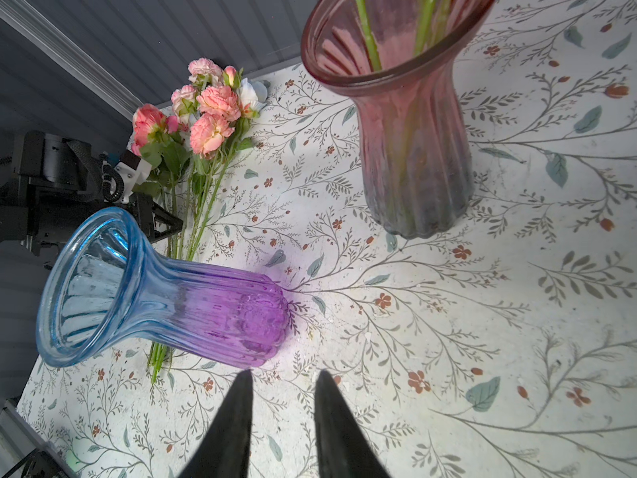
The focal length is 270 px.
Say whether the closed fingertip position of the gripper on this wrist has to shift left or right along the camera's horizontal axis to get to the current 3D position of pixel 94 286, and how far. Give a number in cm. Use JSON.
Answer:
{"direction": "left", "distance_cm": 16.4}

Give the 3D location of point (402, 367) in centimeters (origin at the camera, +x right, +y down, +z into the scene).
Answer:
(8.0, 11.8, 27.8)

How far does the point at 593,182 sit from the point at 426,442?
0.265m

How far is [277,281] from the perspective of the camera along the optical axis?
1.182 feet

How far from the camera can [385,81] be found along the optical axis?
129 mm

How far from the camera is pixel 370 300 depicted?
31.0cm

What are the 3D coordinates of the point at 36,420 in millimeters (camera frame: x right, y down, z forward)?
(-533, 323, 445)

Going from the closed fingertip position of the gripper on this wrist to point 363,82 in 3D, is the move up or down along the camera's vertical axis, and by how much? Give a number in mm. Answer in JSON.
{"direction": "up", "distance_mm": 119}

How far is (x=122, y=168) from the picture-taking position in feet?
1.257

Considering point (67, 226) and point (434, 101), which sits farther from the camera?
point (67, 226)

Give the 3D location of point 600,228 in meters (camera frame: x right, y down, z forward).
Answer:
(0.237, -0.009, 0.264)

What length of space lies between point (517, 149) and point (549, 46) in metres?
0.128

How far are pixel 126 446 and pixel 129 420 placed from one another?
0.101 feet

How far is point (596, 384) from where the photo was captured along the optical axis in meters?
0.234

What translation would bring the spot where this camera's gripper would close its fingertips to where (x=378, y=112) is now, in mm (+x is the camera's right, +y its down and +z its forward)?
(49, -121, 74)

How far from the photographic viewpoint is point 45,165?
26.5cm

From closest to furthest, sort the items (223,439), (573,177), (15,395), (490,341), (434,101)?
(223,439), (434,101), (490,341), (573,177), (15,395)

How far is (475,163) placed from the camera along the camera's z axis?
0.320m

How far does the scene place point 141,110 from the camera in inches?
19.78

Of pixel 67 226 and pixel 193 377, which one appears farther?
pixel 193 377

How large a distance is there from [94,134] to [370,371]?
835 mm

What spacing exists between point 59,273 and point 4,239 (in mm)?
148

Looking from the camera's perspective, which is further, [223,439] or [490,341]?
[490,341]

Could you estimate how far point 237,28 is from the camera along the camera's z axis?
49.6cm

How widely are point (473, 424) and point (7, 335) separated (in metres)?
0.846

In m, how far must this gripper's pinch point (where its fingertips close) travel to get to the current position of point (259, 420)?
0.266

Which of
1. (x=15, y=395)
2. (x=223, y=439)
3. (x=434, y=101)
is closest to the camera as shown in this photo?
(x=223, y=439)
